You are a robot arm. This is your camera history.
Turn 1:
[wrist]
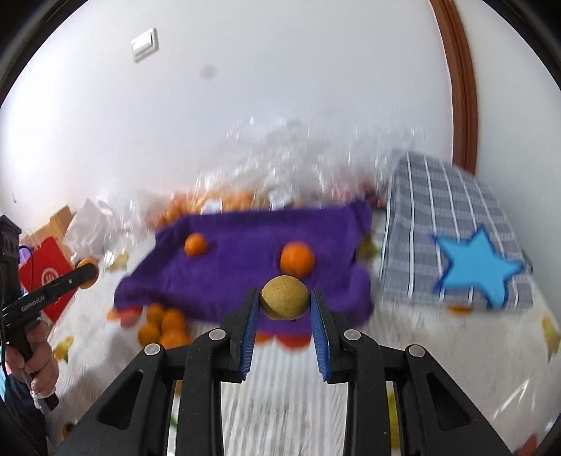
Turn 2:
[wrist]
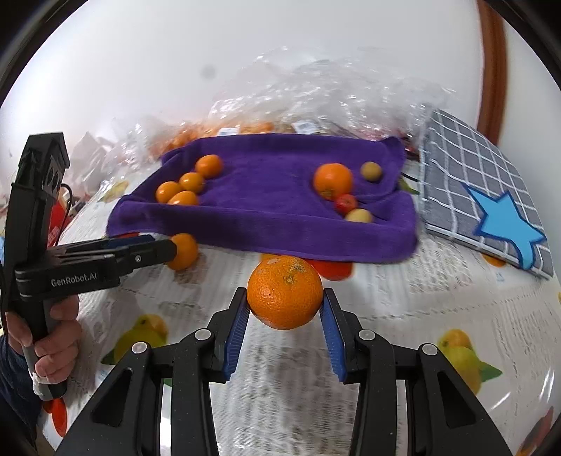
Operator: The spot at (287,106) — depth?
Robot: 383 millimeters
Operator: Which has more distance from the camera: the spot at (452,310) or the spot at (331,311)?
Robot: The spot at (452,310)
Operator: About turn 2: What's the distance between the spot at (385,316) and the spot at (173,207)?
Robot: 218 millimeters
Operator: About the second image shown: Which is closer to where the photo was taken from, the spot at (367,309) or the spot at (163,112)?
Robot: The spot at (367,309)
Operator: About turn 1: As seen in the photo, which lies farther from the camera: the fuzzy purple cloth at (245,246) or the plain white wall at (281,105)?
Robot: The plain white wall
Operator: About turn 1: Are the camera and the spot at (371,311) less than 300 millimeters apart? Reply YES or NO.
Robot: YES
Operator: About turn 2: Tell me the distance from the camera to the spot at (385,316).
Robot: 143 millimeters
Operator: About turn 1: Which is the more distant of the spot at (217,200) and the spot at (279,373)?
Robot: The spot at (217,200)
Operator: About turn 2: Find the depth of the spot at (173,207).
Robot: 200 millimeters
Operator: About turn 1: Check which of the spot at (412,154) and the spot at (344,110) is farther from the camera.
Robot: The spot at (344,110)
